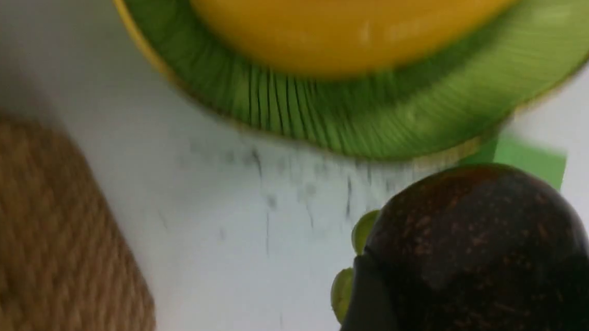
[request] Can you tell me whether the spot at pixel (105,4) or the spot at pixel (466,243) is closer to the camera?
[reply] the spot at pixel (466,243)
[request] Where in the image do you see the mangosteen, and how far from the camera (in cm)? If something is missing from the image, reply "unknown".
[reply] (478,251), 9.9 cm
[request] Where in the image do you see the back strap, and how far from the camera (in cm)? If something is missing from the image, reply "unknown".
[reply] unknown
